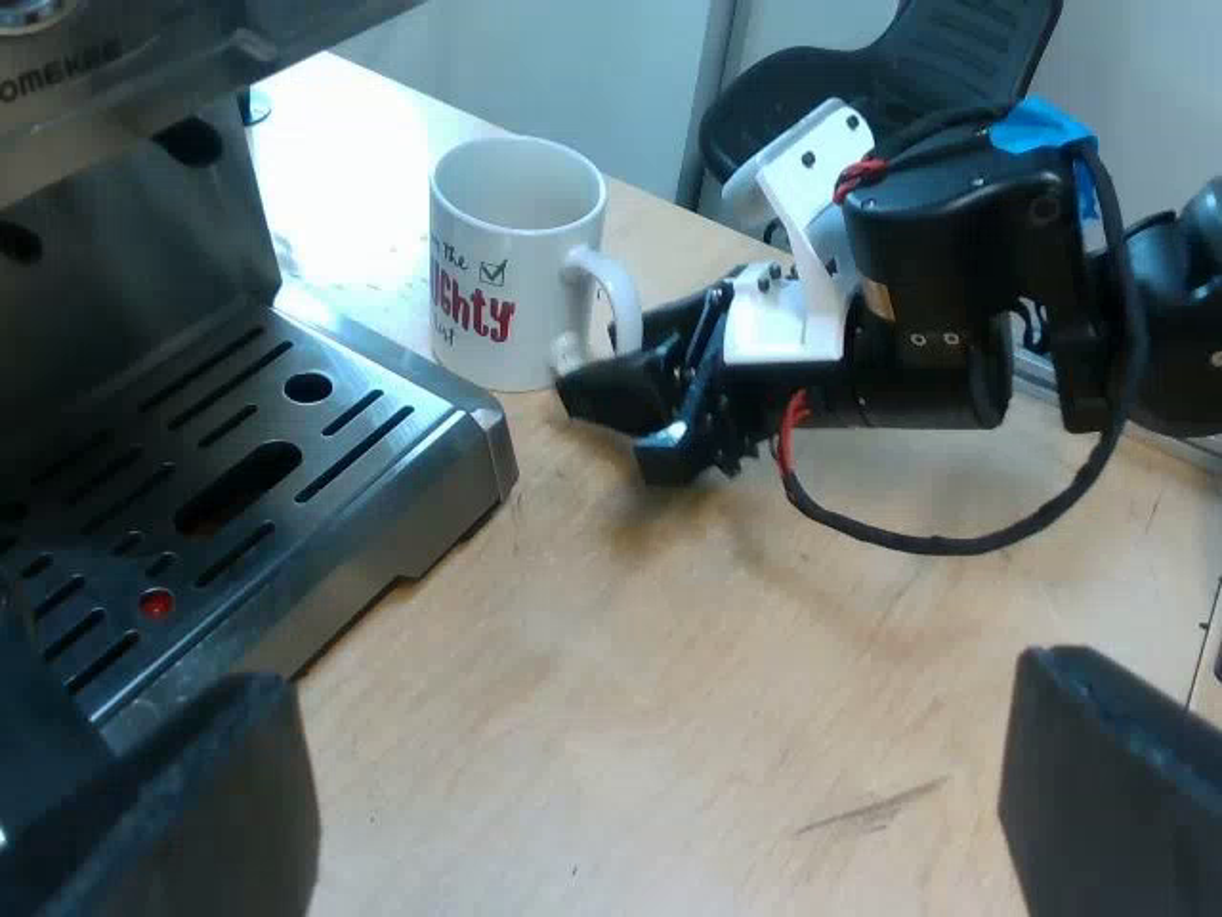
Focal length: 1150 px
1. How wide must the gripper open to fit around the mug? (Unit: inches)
roughly 3.4 in
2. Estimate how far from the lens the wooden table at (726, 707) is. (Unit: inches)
roughly 17.8 in
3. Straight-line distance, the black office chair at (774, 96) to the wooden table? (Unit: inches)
roughly 39.9 in
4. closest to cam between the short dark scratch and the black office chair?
the short dark scratch
